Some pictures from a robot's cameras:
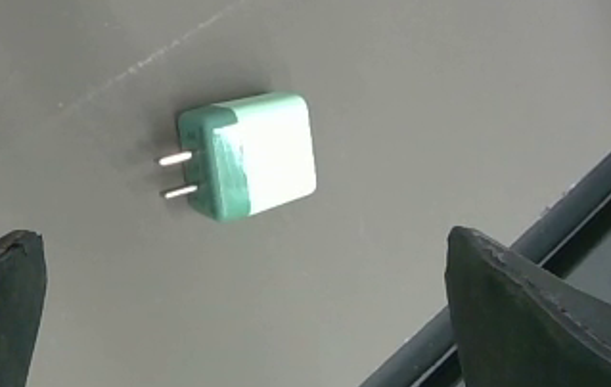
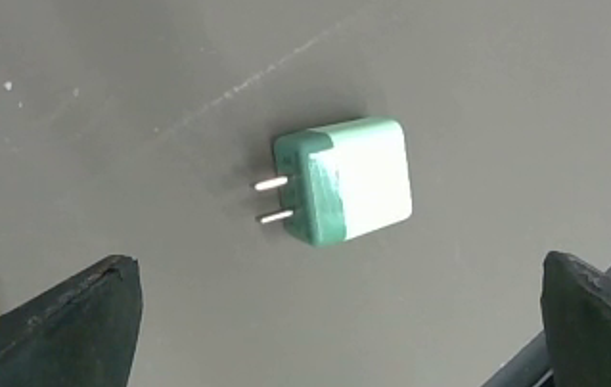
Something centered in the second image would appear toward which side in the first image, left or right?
left
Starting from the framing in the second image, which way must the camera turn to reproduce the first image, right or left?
right
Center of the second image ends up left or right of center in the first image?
left
